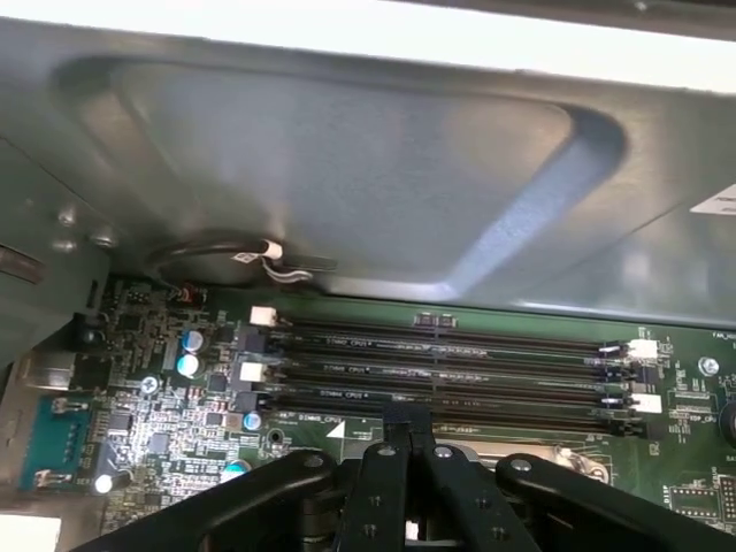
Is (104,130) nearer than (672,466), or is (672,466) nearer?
(104,130)

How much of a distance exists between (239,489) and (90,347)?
0.11 metres

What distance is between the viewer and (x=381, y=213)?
11.6 centimetres

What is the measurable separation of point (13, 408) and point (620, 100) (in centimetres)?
18.4

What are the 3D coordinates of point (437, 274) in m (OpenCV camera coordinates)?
(0.025, -0.003, 0.164)

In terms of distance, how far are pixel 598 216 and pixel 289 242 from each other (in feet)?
0.28

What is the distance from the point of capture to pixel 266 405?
165 millimetres

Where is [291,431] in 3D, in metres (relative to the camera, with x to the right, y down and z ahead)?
(-0.030, 0.058, 0.174)

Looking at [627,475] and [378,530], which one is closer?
[378,530]

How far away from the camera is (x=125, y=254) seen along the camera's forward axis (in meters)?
0.15

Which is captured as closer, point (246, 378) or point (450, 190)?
point (450, 190)

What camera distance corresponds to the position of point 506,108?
7.1 cm

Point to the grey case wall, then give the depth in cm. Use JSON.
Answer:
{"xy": [346, 173], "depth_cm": 9.7}

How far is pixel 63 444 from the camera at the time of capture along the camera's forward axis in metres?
0.16

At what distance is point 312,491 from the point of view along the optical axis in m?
0.10

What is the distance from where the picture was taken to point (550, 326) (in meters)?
0.19

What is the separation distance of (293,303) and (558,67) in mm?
153

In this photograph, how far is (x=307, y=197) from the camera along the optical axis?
11.0 cm
